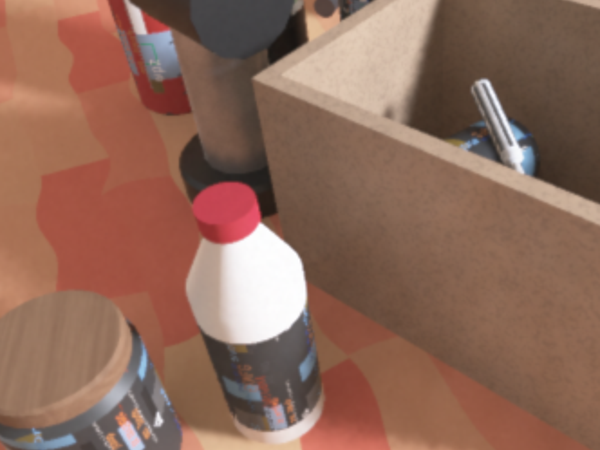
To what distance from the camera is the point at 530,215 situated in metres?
0.317

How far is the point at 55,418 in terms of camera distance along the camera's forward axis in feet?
1.092

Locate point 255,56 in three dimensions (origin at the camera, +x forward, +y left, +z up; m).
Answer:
(0.509, 0.032, 0.123)

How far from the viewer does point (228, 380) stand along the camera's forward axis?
1.261 feet

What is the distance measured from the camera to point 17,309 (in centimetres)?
37.6

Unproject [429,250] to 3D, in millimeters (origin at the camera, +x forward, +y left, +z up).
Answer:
(388, -75, -15)

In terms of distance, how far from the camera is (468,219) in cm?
34.9

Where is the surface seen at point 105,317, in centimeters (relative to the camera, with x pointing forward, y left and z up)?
(36.5, 10.0, -4.8)

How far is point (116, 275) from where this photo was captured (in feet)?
1.797

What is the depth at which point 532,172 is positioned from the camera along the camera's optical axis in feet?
1.559

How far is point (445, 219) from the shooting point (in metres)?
0.362

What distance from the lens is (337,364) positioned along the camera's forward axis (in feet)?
1.507
